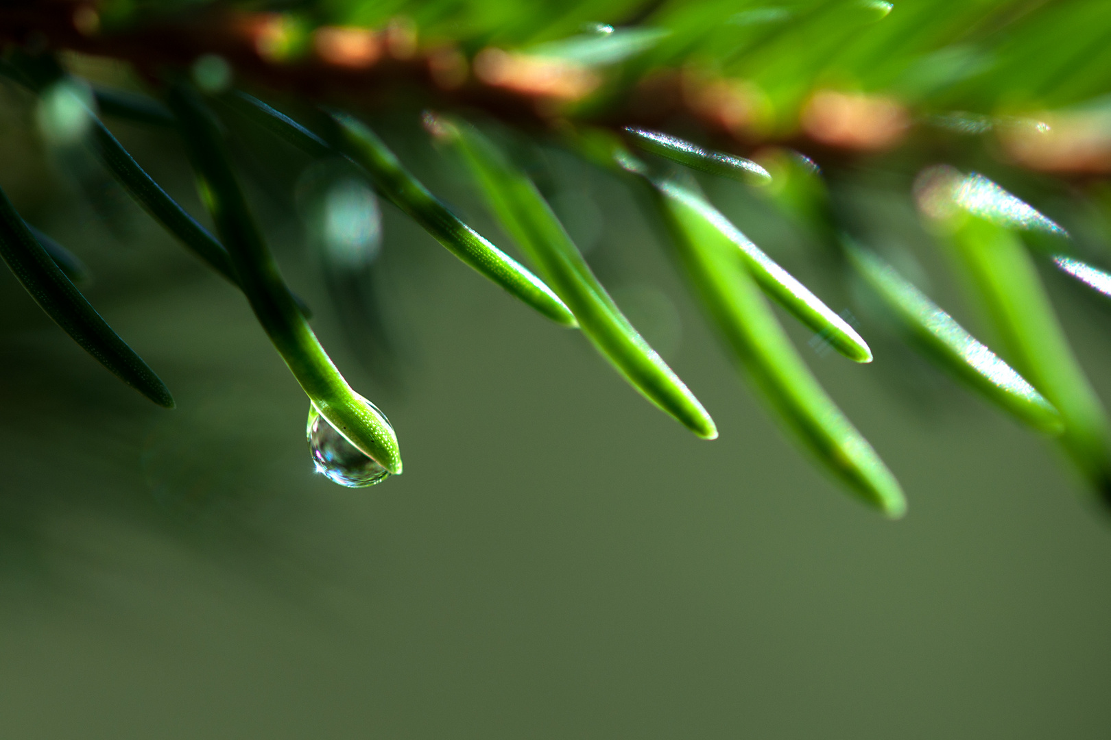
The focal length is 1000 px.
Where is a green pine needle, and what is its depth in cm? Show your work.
Location: (277, 291)
Opposite edges: (173, 88), (397, 474)
Size in pixels = √((397 - 173)² + (474 - 88)²) = 446 px
True size ≈ 1.4 cm
Distance from the camera = focal length · true size / size in pixels = 1000 · 1.4 / 446 = 3.1 cm
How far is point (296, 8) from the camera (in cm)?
3.9
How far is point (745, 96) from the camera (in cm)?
4.4
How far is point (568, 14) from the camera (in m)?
0.039
